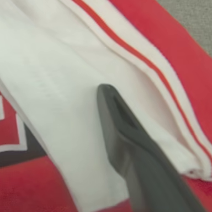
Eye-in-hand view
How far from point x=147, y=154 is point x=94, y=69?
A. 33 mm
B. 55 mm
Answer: B. 55 mm
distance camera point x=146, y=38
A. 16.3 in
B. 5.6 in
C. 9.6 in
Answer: B. 5.6 in
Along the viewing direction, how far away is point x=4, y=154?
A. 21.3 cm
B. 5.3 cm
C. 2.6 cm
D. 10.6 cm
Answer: D. 10.6 cm
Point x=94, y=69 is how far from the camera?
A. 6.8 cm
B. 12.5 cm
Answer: B. 12.5 cm
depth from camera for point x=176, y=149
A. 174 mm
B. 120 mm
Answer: B. 120 mm
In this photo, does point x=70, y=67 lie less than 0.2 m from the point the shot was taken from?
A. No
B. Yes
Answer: B. Yes
